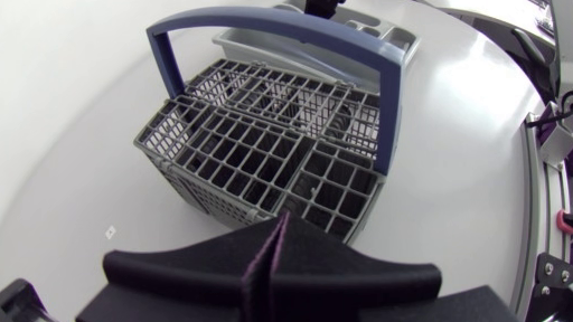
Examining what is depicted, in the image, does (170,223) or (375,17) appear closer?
(170,223)

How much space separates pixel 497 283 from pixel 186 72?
0.653 metres

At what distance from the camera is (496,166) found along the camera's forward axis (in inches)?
11.29

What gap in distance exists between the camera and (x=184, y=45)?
590 millimetres

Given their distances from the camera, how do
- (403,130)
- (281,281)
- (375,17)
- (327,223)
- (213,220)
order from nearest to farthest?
(281,281), (327,223), (213,220), (403,130), (375,17)

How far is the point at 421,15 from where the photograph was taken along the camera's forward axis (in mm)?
607

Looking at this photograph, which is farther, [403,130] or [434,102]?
[434,102]

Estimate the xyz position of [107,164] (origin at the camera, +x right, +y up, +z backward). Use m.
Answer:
(-0.315, -0.009, -0.367)

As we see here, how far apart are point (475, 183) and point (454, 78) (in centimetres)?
25.2

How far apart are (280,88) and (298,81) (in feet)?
0.065

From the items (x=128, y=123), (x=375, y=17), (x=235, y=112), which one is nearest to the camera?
(x=235, y=112)

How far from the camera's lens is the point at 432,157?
31.2 cm

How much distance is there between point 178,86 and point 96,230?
25.8 cm

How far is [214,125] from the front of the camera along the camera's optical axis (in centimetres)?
21.6

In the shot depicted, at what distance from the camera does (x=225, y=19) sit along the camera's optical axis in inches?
5.22

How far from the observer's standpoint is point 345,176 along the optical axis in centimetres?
17.0

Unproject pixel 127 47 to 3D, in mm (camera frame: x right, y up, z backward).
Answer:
(-431, 298, -532)

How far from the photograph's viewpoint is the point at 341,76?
1.391 ft

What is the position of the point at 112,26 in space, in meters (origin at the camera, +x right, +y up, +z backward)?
(-0.448, 0.335, -0.464)

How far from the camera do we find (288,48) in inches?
18.28

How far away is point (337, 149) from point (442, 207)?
195 millimetres

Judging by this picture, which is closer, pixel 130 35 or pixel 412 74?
pixel 412 74

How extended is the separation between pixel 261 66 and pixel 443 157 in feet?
0.891
